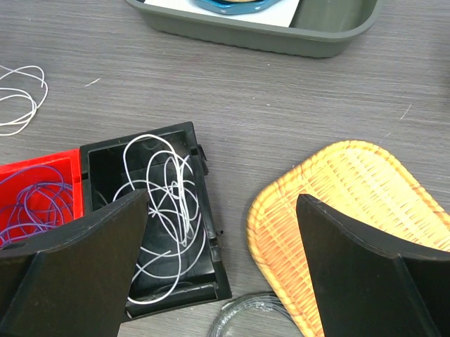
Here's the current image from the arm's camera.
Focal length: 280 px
**Question:** Along the approach vector, what's the offset from the TCP to the tray at (325, 26), in meters? No need to be exact. Reply in plain English.
**Answer:** 0.32m ahead.

**Question:** What's the sideways correction so the jaws line up with the tray at (325, 26), in meters? No need to be exact. Reply in plain English.
**Answer:** 0.14m to the right.

